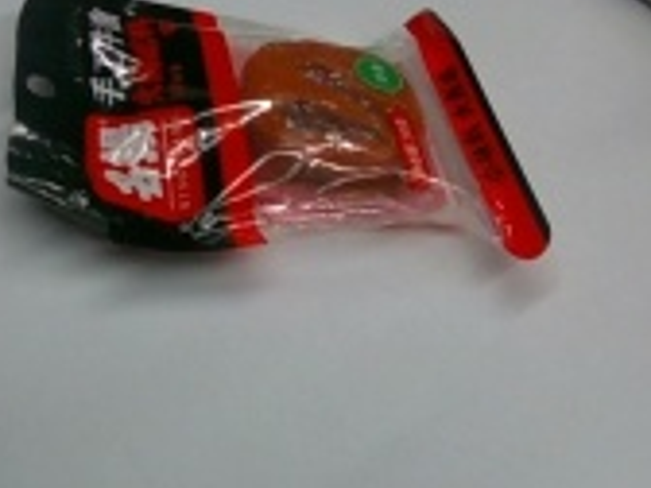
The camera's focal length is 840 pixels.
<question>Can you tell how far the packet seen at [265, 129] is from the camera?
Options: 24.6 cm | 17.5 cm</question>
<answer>24.6 cm</answer>
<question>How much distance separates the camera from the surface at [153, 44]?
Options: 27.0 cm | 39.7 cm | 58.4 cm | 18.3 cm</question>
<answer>27.0 cm</answer>
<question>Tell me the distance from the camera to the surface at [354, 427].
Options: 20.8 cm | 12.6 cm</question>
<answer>20.8 cm</answer>
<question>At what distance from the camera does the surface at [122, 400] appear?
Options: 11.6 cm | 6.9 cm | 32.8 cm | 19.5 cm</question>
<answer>19.5 cm</answer>
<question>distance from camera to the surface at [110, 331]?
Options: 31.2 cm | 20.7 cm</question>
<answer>20.7 cm</answer>
